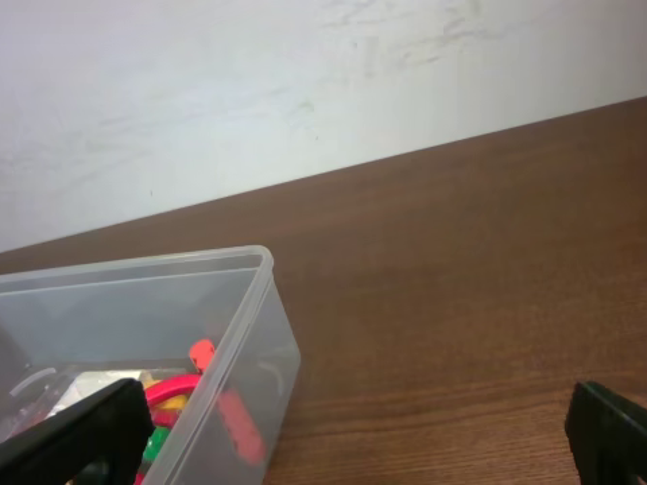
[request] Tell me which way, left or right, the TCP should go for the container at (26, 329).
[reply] left
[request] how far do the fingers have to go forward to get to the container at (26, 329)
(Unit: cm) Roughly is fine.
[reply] 25
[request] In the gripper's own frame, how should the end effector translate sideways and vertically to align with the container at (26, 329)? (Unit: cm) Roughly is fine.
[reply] 30 to the left, then 16 down
